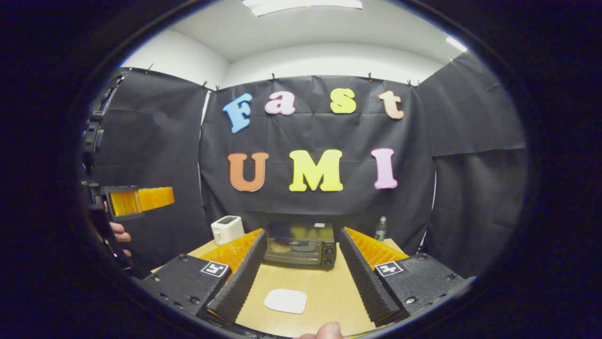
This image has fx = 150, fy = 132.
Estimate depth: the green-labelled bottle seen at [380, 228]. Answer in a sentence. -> The distance from the camera to the green-labelled bottle seen at [380, 228] comes out to 68.8 centimeters.
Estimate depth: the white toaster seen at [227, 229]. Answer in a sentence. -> The distance from the camera to the white toaster seen at [227, 229] comes out to 71.8 centimeters.
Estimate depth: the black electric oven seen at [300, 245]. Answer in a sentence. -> The distance from the camera to the black electric oven seen at [300, 245] comes out to 56.5 centimeters.
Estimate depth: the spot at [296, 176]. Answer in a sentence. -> The distance from the camera to the spot at [296, 176] comes out to 99.8 centimeters.
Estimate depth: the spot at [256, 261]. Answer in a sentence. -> The distance from the camera to the spot at [256, 261] comes out to 10.4 centimeters.
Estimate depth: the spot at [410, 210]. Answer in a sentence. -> The distance from the camera to the spot at [410, 210] comes out to 82.5 centimeters.
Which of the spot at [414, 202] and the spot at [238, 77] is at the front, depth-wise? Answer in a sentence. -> Between the spot at [414, 202] and the spot at [238, 77], the lens is nearest to the spot at [414, 202].
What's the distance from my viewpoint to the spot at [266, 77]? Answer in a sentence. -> From the viewpoint of this photo, the spot at [266, 77] is 111.8 centimeters away.
